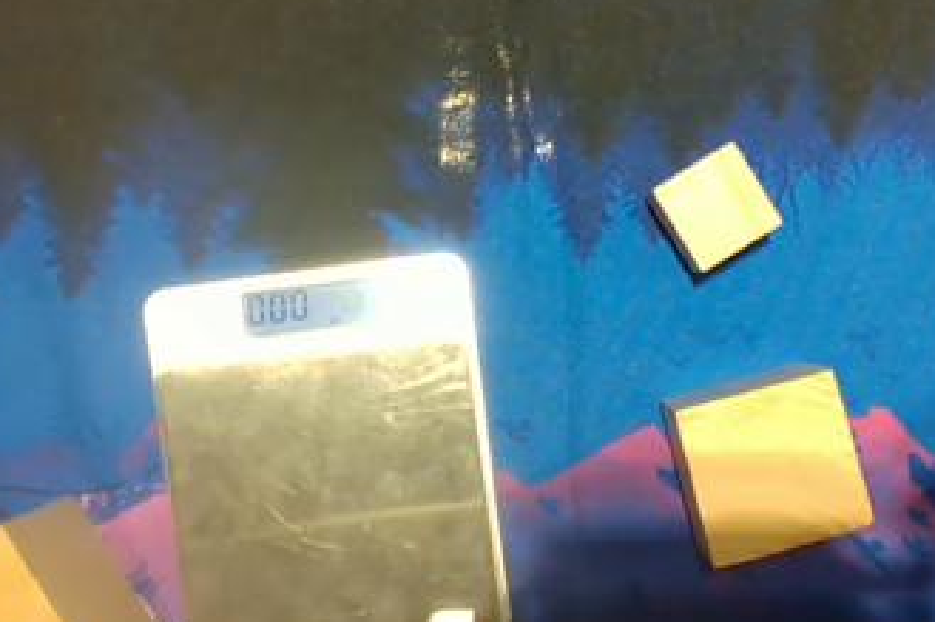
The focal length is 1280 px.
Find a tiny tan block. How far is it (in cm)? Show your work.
Pixel: (717, 211)
Opposite edges: (688, 166), (740, 251)
Size in pixels = √((740 − 688)² + (251 − 166)²) = 100 px
Actual size ≈ 3.1 cm
Distance = focal length × actual size / size in pixels = 1280 × 3.1 / 100 = 39.7 cm
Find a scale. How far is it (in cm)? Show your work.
Pixel: (314, 362)
Opposite edges: (169, 484), (488, 441)
Size in pixels = √((488 − 169)² + (484 − 441)²) = 322 px
Actual size ≈ 10.3 cm
Distance = focal length × actual size / size in pixels = 1280 × 10.3 / 322 = 40.9 cm
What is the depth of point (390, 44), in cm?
42.4
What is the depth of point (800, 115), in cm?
42.4
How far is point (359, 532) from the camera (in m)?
0.412
